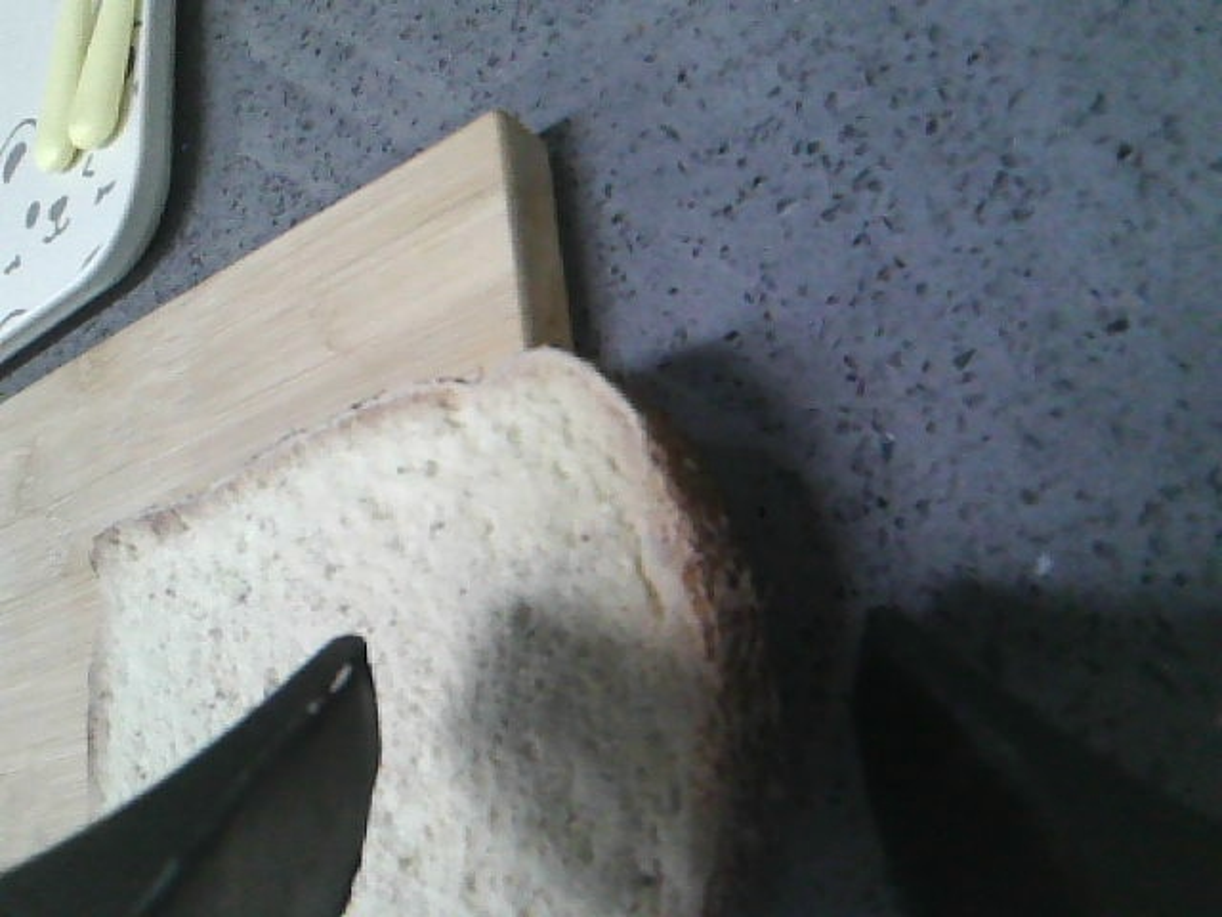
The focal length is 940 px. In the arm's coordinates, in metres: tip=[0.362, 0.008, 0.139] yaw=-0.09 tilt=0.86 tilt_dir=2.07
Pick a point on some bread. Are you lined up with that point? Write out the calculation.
Bread: pixel (554, 612)
Where the gripper would land if lowered straight down: (648, 696)
Error right in the picture ≈ -0.014 m
Error up in the picture ≈ 0.012 m
Picture right, in the arm's axes = (cos(yaw), sin(yaw)) = (cos(-0.09), sin(-0.09)) = (0.996, -0.090)
Picture up, in the arm's axes = (-sin(yaw), cos(yaw)) = (0.090, 0.996)
Move = error right · picture right + error up · picture up = -0.014 · (0.996, -0.090) + 0.012 · (0.090, 0.996) = (-0.013, 0.013) m
Target = tip + move = (0.362, 0.008) + (-0.013, 0.013) = (0.349, 0.021) m
Length of the move = √((-0.013)² + 0.013²) = 0.018 m
Lined up (within 0.02 m)? 0.018 < 0.02, so yes
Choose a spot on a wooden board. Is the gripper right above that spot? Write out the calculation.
Wooden board: pixel (426, 276)
Where the gripper would land if lowered straight down: (648, 696)
Error right in the picture ≈ -0.059 m
Error up in the picture ≈ 0.086 m
Picture right, in the arm's axes = (cos(yaw), sin(yaw)) = (cos(-0.09), sin(-0.09)) = (0.996, -0.090)
Picture up, in the arm's axes = (-sin(yaw), cos(yaw)) = (0.090, 0.996)
Move = error right · picture right + error up · picture up = -0.059 · (0.996, -0.090) + 0.086 · (0.090, 0.996) = (-0.051, 0.091) m
Target = tip + move = (0.362, 0.008) + (-0.051, 0.091) = (0.311, 0.099) m
Length of the move = √((-0.051)² + 0.091²) = 0.104 m
Lined up (within 0.02 m)? 0.104 ≥ 0.02, so no
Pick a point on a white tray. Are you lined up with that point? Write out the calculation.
White tray: pixel (79, 228)
Where the gripper would land if lowered straight down: (648, 696)
Error right in the picture ≈ -0.234 m
Error up in the picture ≈ 0.163 m
Picture right, in the arm's axes = (cos(yaw), sin(yaw)) = (cos(-0.09), sin(-0.09)) = (0.996, -0.090)
Picture up, in the arm's axes = (-sin(yaw), cos(yaw)) = (0.090, 0.996)
Move = error right · picture right + error up · picture up = -0.234 · (0.996, -0.090) + 0.163 · (0.090, 0.996) = (-0.218, 0.183) m
Target = tip + move = (0.362, 0.008) + (-0.218, 0.183) = (0.144, 0.191) m
Length of the move = √((-0.218)² + 0.183²) = 0.285 m
Lined up (within 0.02 m)? 0.285 ≥ 0.02, so no
